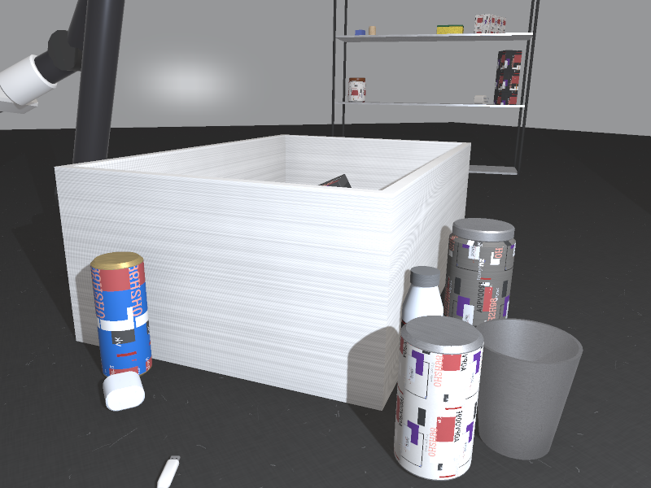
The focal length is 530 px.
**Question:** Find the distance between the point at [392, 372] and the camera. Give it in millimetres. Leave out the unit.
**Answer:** 554

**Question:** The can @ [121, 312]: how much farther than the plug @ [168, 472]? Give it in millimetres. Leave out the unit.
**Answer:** 124

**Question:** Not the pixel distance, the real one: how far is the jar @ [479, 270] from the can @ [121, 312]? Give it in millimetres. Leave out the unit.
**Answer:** 440

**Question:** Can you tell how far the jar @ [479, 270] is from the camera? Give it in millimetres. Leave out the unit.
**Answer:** 691

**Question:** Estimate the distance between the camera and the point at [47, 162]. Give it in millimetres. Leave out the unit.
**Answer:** 2334

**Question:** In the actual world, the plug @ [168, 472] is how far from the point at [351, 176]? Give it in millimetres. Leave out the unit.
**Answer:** 766

